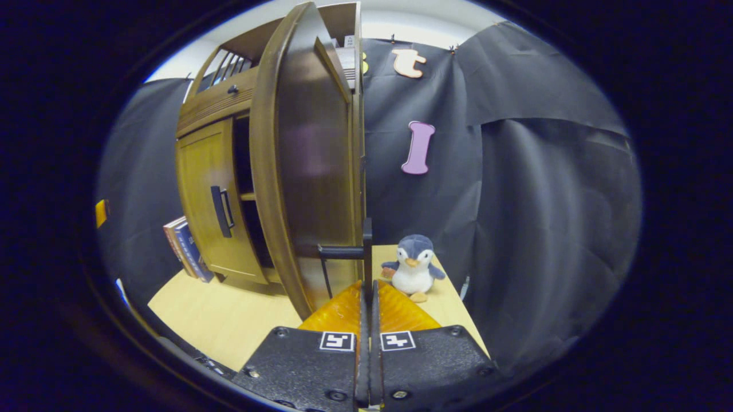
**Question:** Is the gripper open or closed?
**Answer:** The gripper looks closed, with its fingers nearly together at the door handle.

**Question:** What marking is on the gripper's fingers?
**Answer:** Each side has a square black-and-white marker on it.

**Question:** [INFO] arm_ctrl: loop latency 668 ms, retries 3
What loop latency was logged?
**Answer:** 668 ms

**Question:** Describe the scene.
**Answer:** A gripper is at the handle of an open wooden cabinet door. The cabinet stands on a light wood surface with a few books on one side and a penguin plush on the other. Black fabric hangs behind, with colorful letter shapes on it.

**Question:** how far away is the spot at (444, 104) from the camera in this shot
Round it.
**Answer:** Approximately 0.76m.

